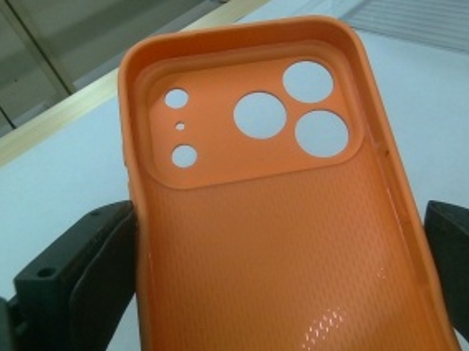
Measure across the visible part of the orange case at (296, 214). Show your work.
Physical size ≈ 6.6 cm
Edge pixels: (139, 228), (413, 204)
Apparent size = sqrt((413 - 139)^2 + (228 - 204)^2) = 275 px
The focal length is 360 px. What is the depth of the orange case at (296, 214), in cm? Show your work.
Distance from the camera = focal length * physical size / apparent size = 360 * 6.6 / 275 = 8.6 cm
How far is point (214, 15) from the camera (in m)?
0.477
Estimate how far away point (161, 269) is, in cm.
8.7
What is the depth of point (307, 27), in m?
0.099
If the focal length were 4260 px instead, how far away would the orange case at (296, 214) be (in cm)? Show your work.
Distance from the camera = focal length * physical size / apparent size = 4260 * 6.6 / 275 = 102.2 cm
